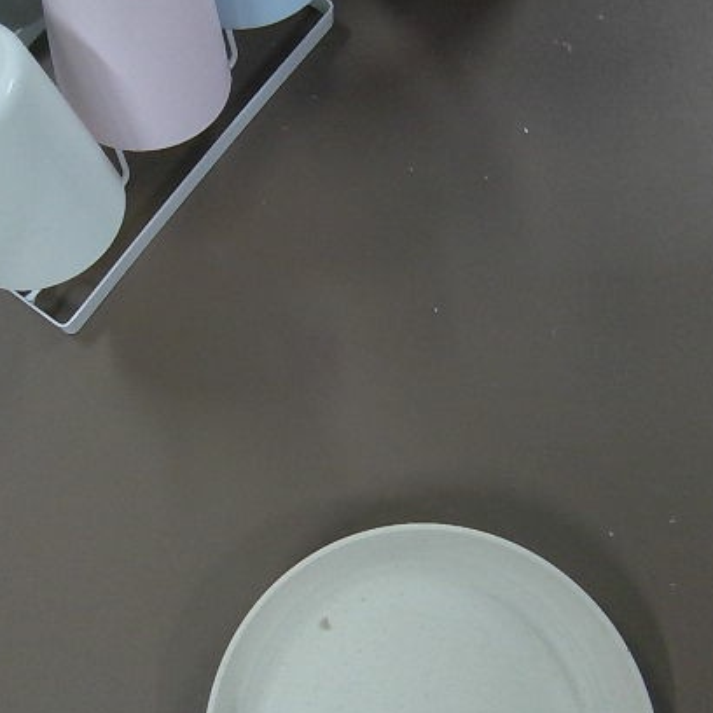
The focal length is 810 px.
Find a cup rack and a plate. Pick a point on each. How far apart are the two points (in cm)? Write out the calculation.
Cup rack: at (72, 322), depth ≈ 41.3 cm
Plate: at (434, 675), depth ≈ 38.2 cm
Offset in the image plane ≈ 24.5 cm
Depth offset = 41.3 − 38.2 = 3.1 cm
Straight-line distance = √(offset in the image plane² + depth offset²) = √(24.5² + 3.1²) = 24.7 cm
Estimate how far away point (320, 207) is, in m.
0.432
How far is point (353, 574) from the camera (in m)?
0.386
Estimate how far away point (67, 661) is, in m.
0.392
